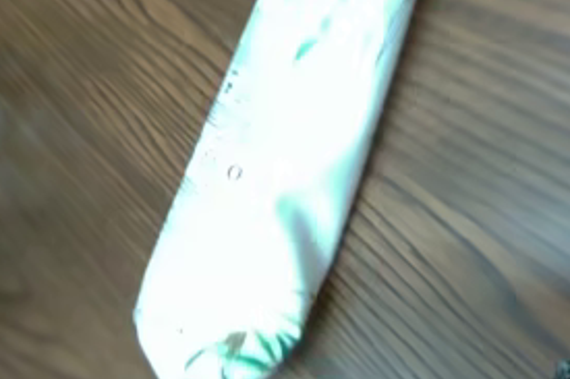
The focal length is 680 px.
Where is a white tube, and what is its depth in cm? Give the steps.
Location: (262, 203)
Edge pixels: (201, 132), (353, 194)
Size in pixels = √((353 − 201)² + (194 − 132)²) = 164 px
Physical size ≈ 5.8 cm
Distance = focal length × physical size / size in pixels = 680 × 5.8 / 164 = 24.0 cm
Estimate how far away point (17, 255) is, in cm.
34.7
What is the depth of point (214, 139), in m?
0.237
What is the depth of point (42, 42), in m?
0.351
